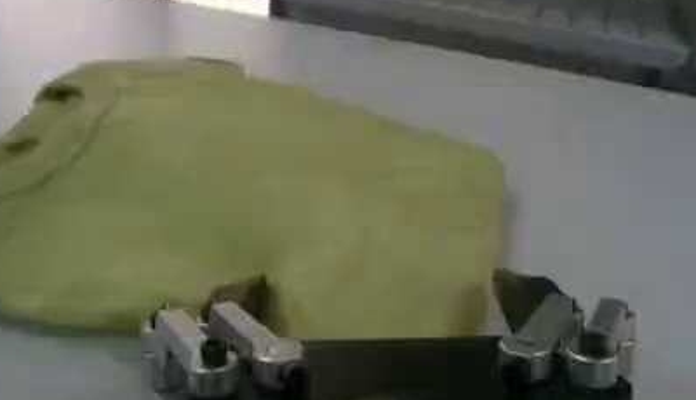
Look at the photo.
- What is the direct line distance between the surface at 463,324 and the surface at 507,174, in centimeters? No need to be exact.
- 15 cm or so.
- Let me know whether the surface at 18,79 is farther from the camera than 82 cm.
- No
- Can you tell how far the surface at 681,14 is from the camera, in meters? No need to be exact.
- Around 0.98 m.
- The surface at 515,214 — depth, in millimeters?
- I'd say 313 mm.
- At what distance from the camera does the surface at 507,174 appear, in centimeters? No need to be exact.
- That's 35 cm.
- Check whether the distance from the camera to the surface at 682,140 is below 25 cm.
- No
